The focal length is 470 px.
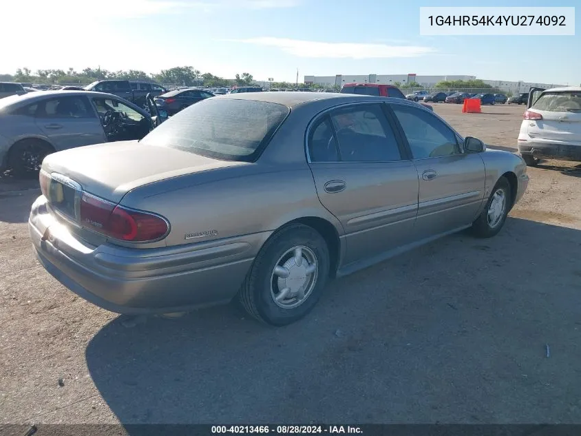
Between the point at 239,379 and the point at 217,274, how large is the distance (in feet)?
2.05

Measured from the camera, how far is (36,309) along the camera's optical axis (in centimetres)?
350

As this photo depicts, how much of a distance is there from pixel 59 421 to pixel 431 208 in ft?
10.7

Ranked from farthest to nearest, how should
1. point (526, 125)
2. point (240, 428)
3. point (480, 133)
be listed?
point (480, 133) → point (526, 125) → point (240, 428)

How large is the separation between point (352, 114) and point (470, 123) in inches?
835

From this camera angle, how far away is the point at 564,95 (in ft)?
30.7

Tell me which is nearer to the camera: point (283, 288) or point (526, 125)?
point (283, 288)

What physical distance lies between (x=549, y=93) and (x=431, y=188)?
7064 mm

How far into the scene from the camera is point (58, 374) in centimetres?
278

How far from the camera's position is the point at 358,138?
148 inches

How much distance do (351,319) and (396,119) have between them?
1776 mm

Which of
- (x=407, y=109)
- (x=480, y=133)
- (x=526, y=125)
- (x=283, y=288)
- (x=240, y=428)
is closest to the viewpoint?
(x=240, y=428)

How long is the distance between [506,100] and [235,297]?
66006 mm

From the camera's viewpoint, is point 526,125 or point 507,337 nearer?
point 507,337

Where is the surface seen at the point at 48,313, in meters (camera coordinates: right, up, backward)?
(-1.77, -0.69, -3.46)

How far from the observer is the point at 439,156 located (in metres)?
4.41

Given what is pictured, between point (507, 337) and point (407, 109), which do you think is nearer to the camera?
point (507, 337)

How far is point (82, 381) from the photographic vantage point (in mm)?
2728

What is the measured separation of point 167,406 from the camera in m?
2.54

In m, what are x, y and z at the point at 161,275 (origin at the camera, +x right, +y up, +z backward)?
(-0.72, -0.32, -2.64)

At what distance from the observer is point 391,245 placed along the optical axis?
4028 millimetres

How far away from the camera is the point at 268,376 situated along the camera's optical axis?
282 centimetres

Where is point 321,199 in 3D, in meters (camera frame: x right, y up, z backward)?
(0.22, 0.13, -3.30)
